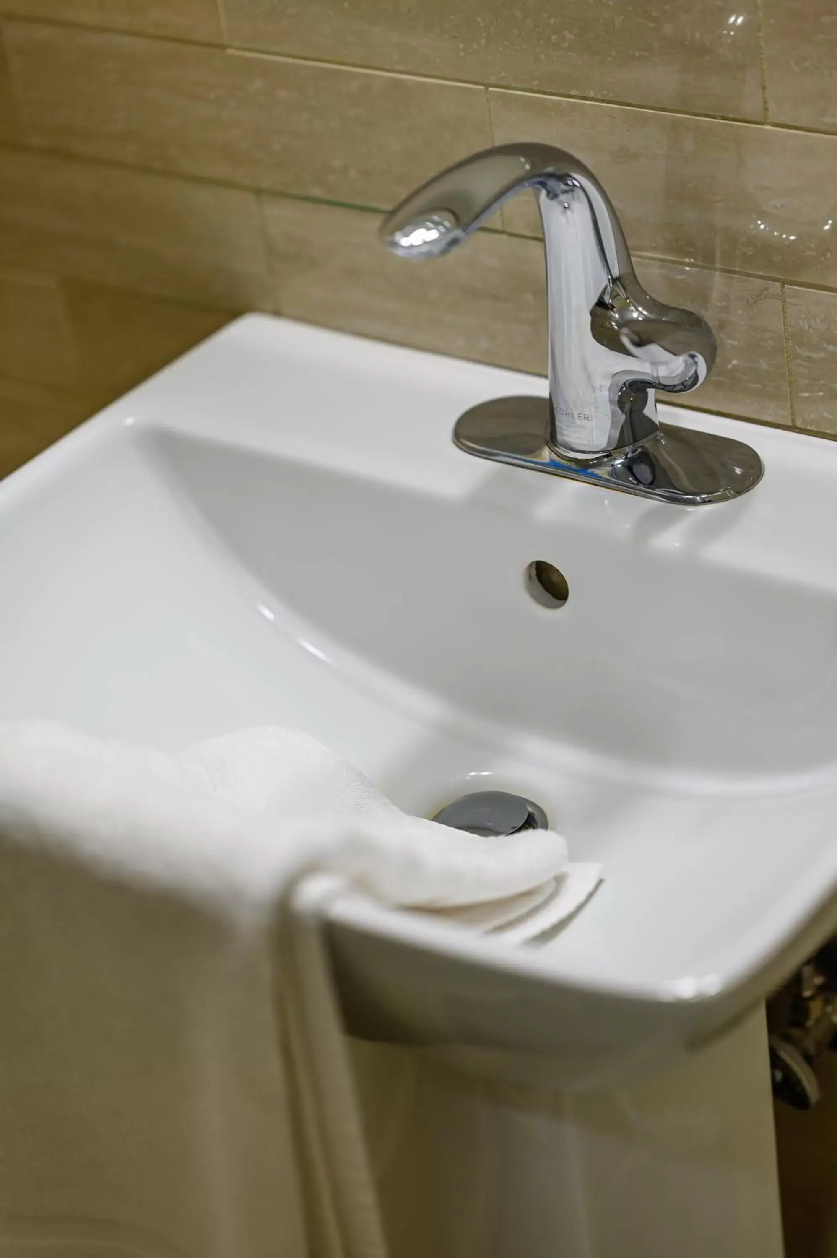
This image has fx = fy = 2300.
The length of the chrome faucet base plate at (619, 471) is about 0.157 m.
The bigger of the two, the chrome sink drain at (492, 814) or the chrome faucet at (584, 336), is the chrome faucet.
The distance separating the chrome sink drain at (492, 814) and the chrome faucet base plate at (619, 471) is roughly 0.185 m.
